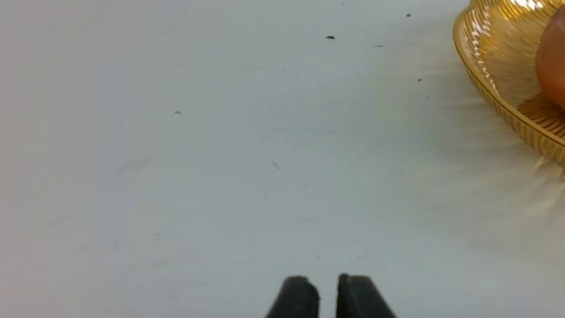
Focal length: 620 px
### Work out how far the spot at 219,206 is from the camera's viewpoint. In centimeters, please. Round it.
Roughly 31 centimeters from the viewpoint.

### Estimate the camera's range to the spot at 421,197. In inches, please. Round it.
About 12 inches.

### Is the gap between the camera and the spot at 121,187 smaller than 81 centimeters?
Yes

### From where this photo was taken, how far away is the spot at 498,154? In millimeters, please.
Looks like 329 millimeters.

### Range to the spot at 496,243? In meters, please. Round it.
The spot at 496,243 sits about 0.28 meters away.

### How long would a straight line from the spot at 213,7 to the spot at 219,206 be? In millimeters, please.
Estimated: 214 millimeters.

